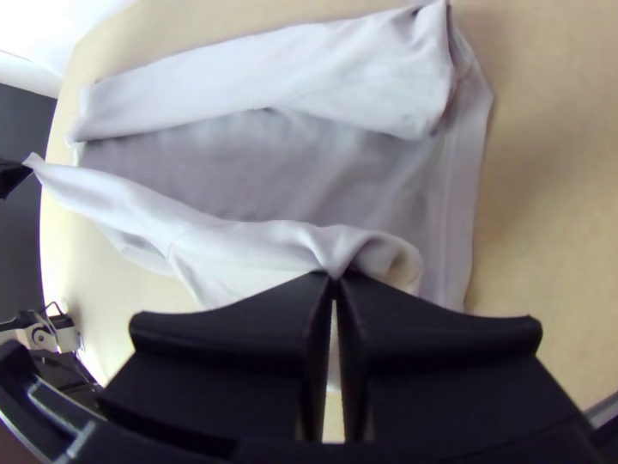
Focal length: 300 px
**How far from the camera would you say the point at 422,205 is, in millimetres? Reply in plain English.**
The point at 422,205 sits 189 mm from the camera.

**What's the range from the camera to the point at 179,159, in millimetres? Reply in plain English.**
Seen from the camera, the point at 179,159 lies at a depth of 277 mm.

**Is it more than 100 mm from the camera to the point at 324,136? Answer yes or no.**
yes

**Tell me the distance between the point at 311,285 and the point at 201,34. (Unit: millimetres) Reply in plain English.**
Taking depth into account, the point at 311,285 and the point at 201,34 are 347 mm apart.

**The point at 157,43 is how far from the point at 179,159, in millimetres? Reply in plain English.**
As the crow flies, the point at 179,159 to the point at 157,43 is 212 mm.

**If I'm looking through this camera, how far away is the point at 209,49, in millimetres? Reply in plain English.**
The point at 209,49 appears at a camera distance of 249 mm.

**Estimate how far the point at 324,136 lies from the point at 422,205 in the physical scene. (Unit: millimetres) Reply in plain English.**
The estimated distance from the point at 324,136 to the point at 422,205 is 91 mm.

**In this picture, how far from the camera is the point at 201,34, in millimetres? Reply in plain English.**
From where the picture was taken, the point at 201,34 is about 282 mm away.

